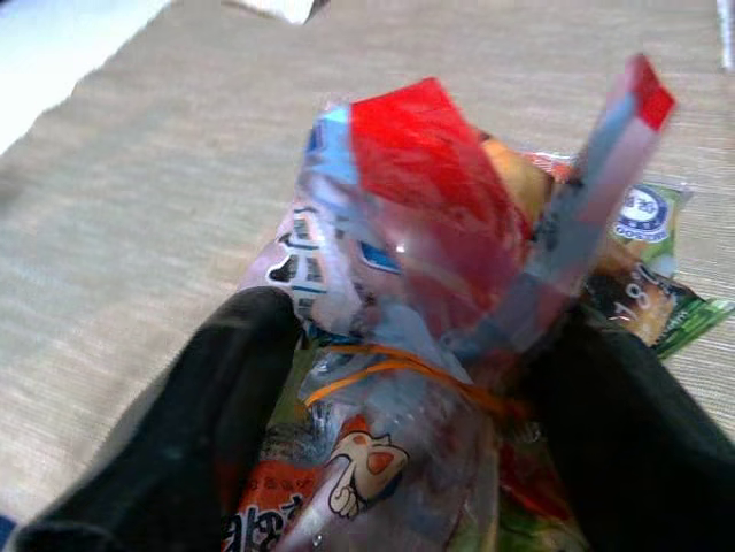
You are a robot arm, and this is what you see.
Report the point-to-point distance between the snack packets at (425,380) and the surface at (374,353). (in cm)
About 1.2 cm.

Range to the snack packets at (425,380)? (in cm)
Close to 8.0 cm.

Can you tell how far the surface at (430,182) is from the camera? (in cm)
Roughly 7.6 cm.

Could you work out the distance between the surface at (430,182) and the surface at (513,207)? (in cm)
roughly 1.4 cm

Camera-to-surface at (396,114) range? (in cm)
About 8.2 cm.

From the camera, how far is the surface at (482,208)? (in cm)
7.3 cm.

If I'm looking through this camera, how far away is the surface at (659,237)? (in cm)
About 11.1 cm from the camera.

